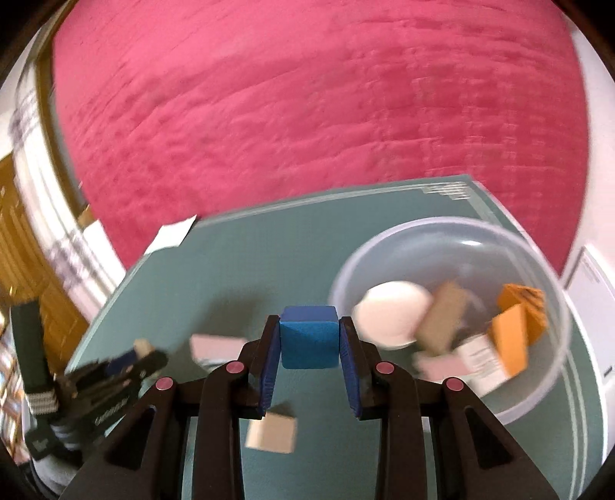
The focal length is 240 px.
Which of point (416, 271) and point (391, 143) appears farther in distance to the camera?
point (391, 143)

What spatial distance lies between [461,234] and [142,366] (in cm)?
34.8

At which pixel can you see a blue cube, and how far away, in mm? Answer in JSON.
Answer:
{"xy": [308, 338], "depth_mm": 111}

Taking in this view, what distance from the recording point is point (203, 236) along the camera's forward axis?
0.469m

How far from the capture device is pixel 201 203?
54.1 cm

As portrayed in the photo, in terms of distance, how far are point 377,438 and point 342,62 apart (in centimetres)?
51.6

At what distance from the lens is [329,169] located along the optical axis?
0.452m

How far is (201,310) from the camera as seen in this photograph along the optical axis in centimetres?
28.6

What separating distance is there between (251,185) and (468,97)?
0.503m

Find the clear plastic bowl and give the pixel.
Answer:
(453,246)

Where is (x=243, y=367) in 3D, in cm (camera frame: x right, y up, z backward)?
(-2.3, -3.8, -7.6)

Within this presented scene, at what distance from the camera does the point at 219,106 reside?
0.395m

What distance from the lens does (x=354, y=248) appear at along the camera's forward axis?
299mm

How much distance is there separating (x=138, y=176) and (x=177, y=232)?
231 mm

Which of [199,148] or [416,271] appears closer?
[416,271]

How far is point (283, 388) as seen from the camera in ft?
0.588

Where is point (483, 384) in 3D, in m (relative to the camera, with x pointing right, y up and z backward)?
(0.119, -0.084, -0.110)

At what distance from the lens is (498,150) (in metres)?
0.338
